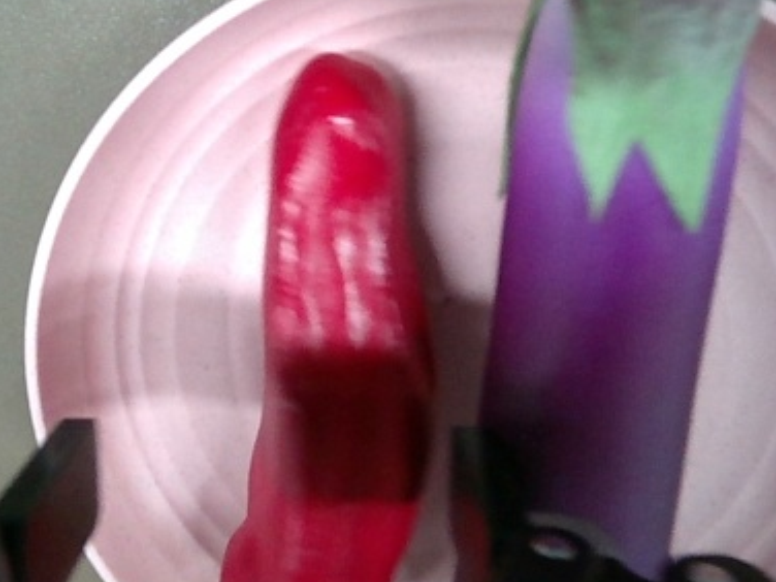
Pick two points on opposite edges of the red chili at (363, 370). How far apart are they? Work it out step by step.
Real size ≈ 3.3 cm
Edges: (265, 358), (431, 379)
Size in pixels = √((431 - 265)² + (379 - 358)²) = 167 px
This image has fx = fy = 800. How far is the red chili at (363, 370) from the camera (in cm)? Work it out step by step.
Depth = focal length · real size / size in pixels = 800 · 3.3 / 167 = 15.8 cm
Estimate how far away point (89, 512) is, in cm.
15.1
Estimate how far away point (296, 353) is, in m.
0.15
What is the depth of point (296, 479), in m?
0.16
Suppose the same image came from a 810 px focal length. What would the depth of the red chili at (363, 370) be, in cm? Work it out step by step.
Depth = focal length · real size / size in pixels = 810 · 3.3 / 167 = 16.0 cm
